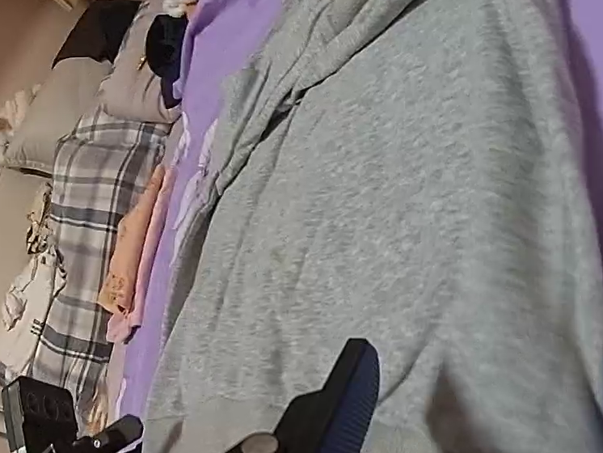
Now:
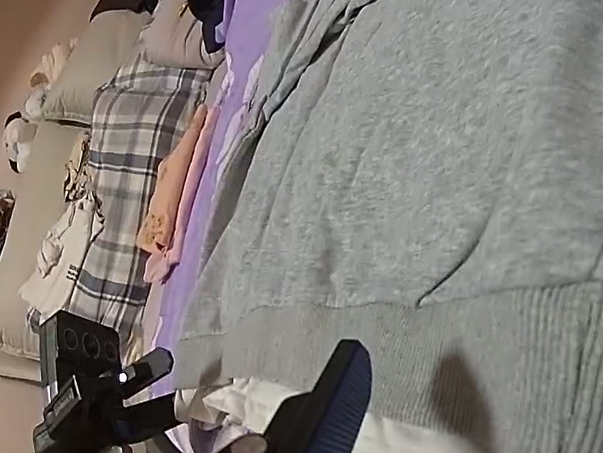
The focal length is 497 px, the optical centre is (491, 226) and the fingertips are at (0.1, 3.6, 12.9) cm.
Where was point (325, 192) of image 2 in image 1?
[272, 290]
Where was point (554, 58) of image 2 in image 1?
[485, 180]
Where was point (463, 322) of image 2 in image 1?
out of view
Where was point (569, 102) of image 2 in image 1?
[493, 231]
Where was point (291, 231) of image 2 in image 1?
[243, 323]
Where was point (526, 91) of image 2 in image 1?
[458, 213]
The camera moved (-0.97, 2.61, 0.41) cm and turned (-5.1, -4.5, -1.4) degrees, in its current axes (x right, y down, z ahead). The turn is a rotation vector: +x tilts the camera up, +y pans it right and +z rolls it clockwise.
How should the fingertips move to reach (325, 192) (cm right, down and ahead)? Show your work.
In image 1: (272, 290)
Lens distortion: too large to triangulate
Estimated depth ≈ 24.6 cm
Right of the camera ≈ -8.6 cm
Down from the camera ≈ -1.8 cm
Offset = (right, down, depth) − fingertips = (-8.6, -1.8, 24.6) − (0.1, 3.6, 12.9) = (-8.7, -5.4, 11.7) cm
Between the fingers? no
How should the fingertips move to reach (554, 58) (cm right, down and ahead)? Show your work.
In image 1: (485, 180)
Lens distortion: too large to triangulate
Estimated depth ≈ 14.3 cm
Right of the camera ≈ 1.9 cm
Down from the camera ≈ -5.0 cm
Offset = (right, down, depth) − fingertips = (1.9, -5.0, 14.3) − (0.1, 3.6, 12.9) = (1.8, -8.6, 1.4) cm
Between the fingers? no
